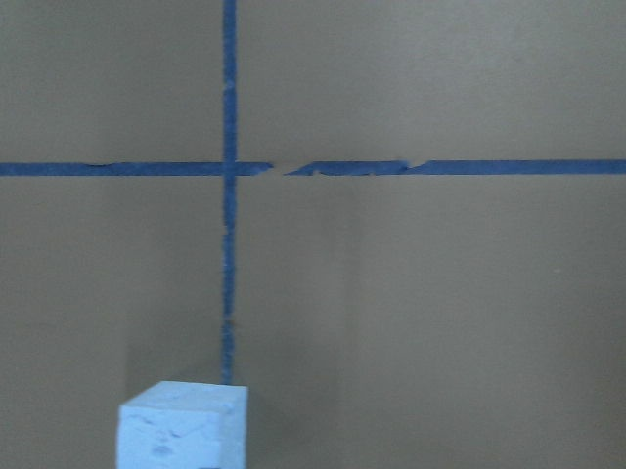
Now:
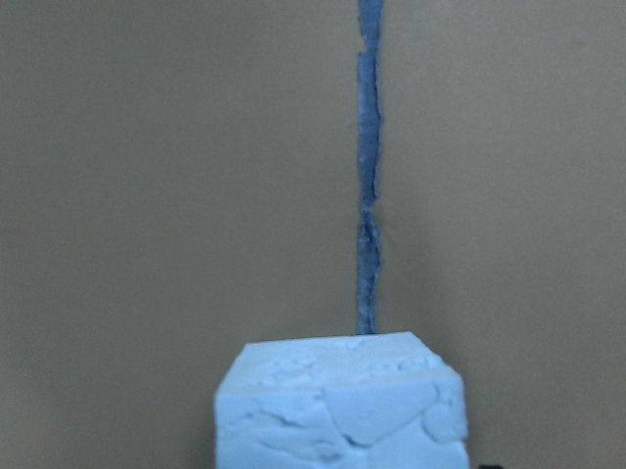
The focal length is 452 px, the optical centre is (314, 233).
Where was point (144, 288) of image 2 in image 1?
[110, 358]
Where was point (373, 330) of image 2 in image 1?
[228, 382]
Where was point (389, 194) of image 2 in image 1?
[239, 310]
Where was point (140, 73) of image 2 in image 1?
[110, 245]
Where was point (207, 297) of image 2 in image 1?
[142, 363]
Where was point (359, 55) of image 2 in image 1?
[223, 234]
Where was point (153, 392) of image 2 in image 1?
[113, 413]
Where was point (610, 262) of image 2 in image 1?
[362, 349]
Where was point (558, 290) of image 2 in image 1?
[331, 365]
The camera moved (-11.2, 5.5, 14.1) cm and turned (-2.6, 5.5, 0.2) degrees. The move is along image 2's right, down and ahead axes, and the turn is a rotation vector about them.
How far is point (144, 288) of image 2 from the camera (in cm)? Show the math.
Same point in image 1: (110, 358)
Lens distortion: small
Corrected for the turn = (110, 358) rotated by (2.6, -5.5, -0.2) degrees = (58, 343)
Disparity in x = 58 - 144 = -86 px
Pixels from centre = 58 - 314 = -256 px
Depth = (focal length * move right - pixels from centre * move ahead) / disparity = (452 * (-11.2) - (-256) * 14.1) / (-86) = (-5062.4 - (-3609.6)) / (-86) = -1452.8 / (-86) = 16.9 cm
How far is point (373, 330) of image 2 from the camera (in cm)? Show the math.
Same point in image 1: (228, 382)
Lens distortion: small
Corrected for the turn = (228, 382) rotated by (2.6, -5.5, -0.2) degrees = (184, 363)
Disparity in x = 184 - 373 = -189 px
Pixels from centre = 184 - 314 = -130 px
Depth = (focal length * move right - pixels from centre * move ahead) / disparity = (452 * (-11.2) - (-130) * 14.1) / (-189) = (-5062.4 - (-1833)) / (-189) = -3229.4 / (-189) = 17.1 cm
